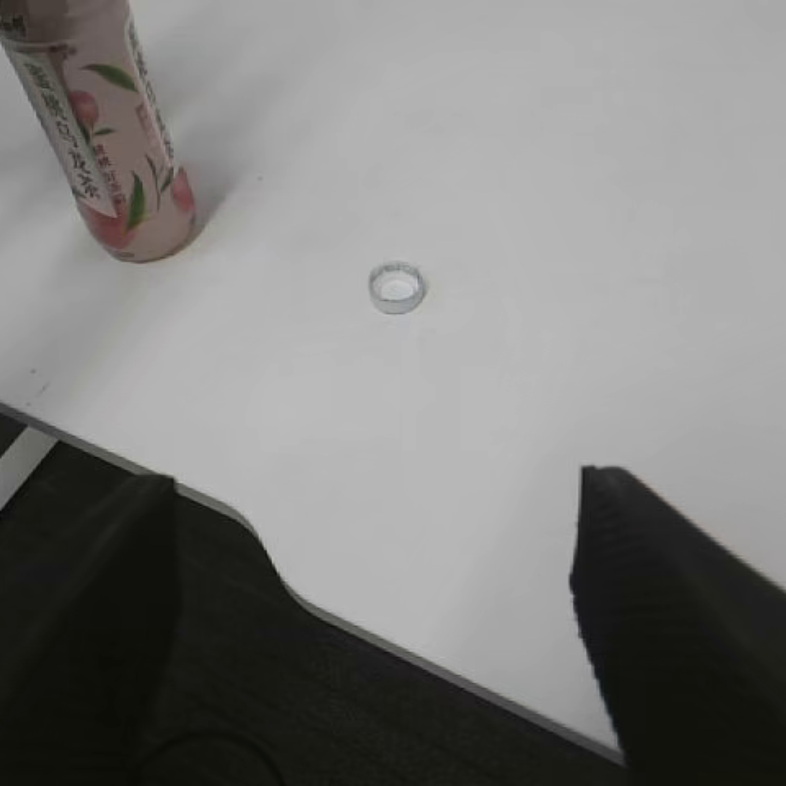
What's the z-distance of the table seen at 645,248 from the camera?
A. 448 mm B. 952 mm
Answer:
A
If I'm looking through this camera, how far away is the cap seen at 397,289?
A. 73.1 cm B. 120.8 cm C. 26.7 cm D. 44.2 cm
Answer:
D
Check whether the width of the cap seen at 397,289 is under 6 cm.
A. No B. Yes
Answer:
B
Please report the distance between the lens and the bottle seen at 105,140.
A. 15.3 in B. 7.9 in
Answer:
A
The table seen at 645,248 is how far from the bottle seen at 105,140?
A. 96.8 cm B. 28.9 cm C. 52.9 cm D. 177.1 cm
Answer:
B
